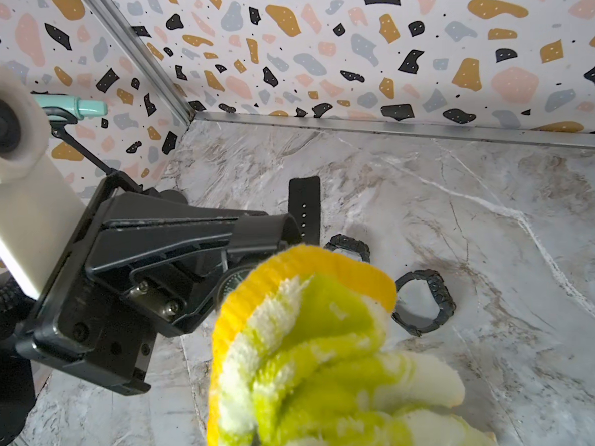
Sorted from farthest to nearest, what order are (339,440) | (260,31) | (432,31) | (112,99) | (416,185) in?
(112,99) > (260,31) > (416,185) > (432,31) > (339,440)

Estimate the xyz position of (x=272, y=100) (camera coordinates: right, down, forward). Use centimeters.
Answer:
(-5.6, -24.0, 73.1)

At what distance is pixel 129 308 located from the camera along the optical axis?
0.521ft

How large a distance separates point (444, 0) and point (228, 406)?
519 mm

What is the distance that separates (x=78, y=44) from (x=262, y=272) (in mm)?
761

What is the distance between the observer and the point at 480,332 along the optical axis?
42.1 cm

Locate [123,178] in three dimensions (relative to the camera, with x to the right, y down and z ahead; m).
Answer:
(-0.101, -0.024, 0.191)

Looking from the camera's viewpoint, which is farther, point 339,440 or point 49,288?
point 49,288

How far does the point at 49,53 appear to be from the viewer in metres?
0.608

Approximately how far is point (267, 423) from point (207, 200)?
649 mm

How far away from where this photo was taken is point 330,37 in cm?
55.4

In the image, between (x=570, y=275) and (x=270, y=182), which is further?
(x=270, y=182)

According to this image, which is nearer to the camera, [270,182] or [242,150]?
[270,182]

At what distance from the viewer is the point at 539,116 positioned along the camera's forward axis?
0.528m

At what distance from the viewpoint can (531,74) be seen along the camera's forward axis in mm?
482

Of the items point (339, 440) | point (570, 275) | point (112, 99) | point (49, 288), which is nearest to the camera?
point (339, 440)

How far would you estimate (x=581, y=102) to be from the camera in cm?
48.6

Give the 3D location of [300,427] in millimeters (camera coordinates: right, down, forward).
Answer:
(0, 42, 73)

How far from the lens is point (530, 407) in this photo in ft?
1.220

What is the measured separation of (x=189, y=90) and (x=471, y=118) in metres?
0.606

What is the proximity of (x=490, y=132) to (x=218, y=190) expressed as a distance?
49.3cm

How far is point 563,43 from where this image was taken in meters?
0.439

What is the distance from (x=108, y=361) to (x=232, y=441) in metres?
0.095
